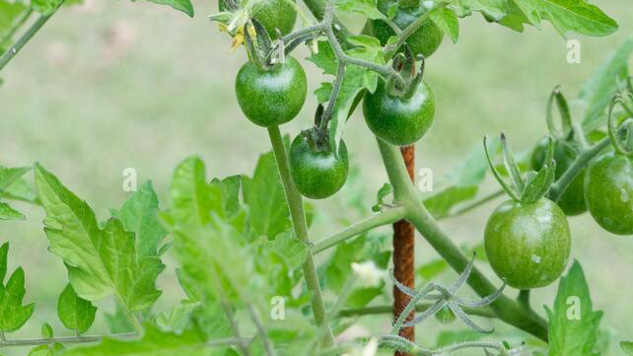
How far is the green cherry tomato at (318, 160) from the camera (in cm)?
107.0
